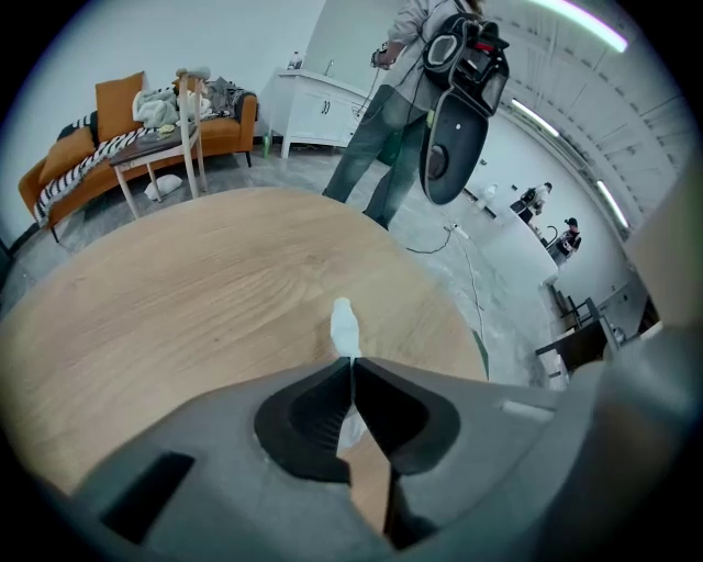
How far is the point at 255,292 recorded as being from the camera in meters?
0.143

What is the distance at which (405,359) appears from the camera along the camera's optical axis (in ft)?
0.507

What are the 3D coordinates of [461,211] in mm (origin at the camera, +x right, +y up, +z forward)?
(1878, 1071, 2397)

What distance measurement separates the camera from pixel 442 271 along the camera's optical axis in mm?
1091

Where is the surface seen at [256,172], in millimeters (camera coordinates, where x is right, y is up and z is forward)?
(-721, 782, 1055)

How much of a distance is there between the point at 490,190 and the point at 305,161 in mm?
4830

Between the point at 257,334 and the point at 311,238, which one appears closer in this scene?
the point at 257,334

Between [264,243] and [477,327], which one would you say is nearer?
[264,243]

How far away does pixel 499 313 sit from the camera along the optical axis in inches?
43.11

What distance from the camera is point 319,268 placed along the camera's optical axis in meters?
0.183

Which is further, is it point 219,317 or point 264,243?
point 264,243

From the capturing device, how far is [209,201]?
0.183 metres

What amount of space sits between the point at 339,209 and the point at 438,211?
6.717 ft

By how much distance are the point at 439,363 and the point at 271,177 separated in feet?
4.652

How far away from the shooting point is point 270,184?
101.3 centimetres

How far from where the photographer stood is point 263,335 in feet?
0.410

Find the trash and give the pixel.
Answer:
[343,326]

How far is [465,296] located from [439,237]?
62.1 cm
